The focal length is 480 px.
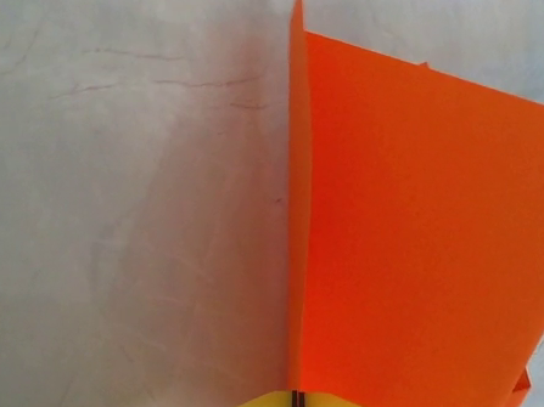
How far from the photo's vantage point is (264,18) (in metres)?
0.12

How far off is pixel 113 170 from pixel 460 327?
0.267 feet

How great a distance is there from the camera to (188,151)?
10.6 centimetres

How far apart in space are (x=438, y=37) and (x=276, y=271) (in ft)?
0.37

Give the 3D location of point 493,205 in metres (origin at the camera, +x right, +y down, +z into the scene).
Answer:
(0.050, 0.001, 0.105)

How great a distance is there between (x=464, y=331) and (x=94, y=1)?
10.2 cm

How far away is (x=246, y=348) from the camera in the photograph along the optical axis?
117mm

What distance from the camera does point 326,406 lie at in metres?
0.08

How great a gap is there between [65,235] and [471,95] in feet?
0.29

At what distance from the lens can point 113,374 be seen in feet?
0.31

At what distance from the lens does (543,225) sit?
0.11 m

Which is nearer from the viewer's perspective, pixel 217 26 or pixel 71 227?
pixel 71 227

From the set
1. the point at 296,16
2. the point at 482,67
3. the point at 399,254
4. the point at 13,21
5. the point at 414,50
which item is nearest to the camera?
the point at 13,21

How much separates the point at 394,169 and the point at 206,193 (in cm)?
4.2

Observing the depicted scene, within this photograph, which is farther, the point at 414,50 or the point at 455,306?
the point at 414,50

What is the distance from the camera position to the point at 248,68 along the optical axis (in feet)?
0.38

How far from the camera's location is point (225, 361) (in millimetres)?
113

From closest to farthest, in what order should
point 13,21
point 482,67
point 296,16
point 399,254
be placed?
point 13,21 → point 399,254 → point 296,16 → point 482,67

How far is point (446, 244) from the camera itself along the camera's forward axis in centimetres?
10.4

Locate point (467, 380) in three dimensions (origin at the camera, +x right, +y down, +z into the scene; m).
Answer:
(0.045, 0.041, 0.105)

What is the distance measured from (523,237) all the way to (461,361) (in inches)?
1.25

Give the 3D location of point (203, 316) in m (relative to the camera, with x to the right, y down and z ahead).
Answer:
(-0.016, 0.026, 0.109)
